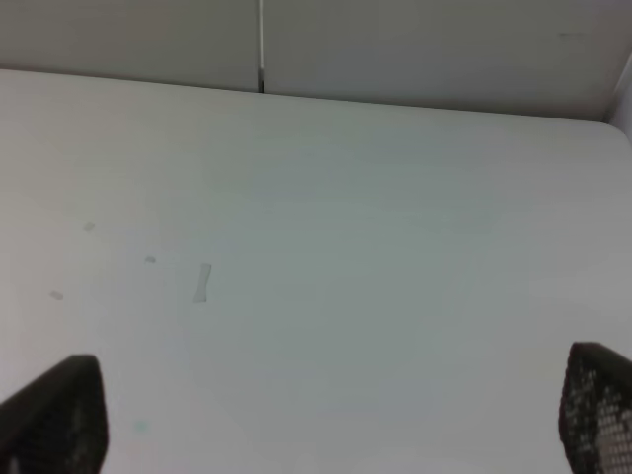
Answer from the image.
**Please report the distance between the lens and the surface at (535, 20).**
About 61.9 cm

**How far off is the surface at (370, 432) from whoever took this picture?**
About 40.4 cm

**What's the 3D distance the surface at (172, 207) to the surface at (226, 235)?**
About 6.1 cm

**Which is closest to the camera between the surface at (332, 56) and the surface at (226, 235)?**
The surface at (226, 235)

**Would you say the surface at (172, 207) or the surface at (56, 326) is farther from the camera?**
The surface at (172, 207)

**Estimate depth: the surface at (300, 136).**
About 62.9 cm

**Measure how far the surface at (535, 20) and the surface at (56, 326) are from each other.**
About 53.2 cm

